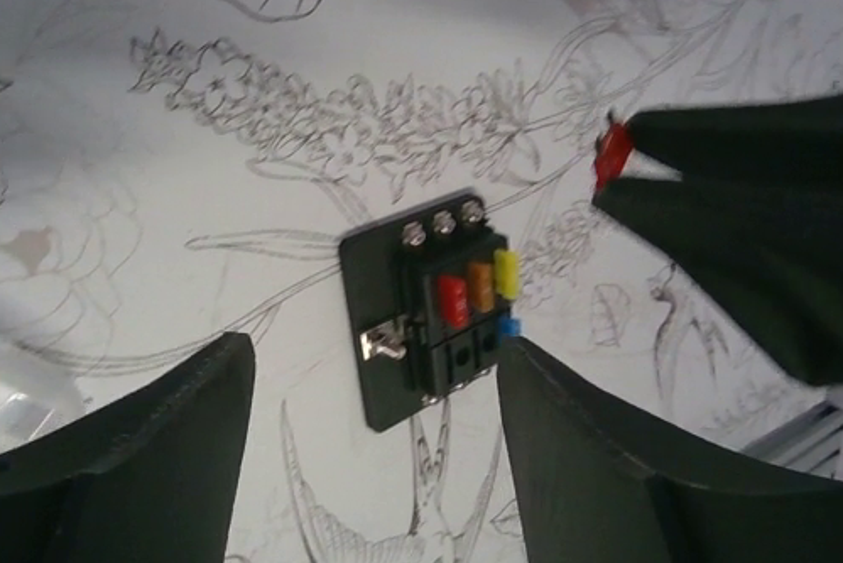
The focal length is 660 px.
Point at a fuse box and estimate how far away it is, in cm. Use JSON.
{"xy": [431, 274], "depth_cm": 25.0}
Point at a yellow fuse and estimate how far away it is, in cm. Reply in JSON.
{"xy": [505, 261], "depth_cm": 26.2}
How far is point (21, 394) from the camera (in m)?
0.191
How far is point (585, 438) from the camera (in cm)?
8.7
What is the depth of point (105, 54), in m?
0.182
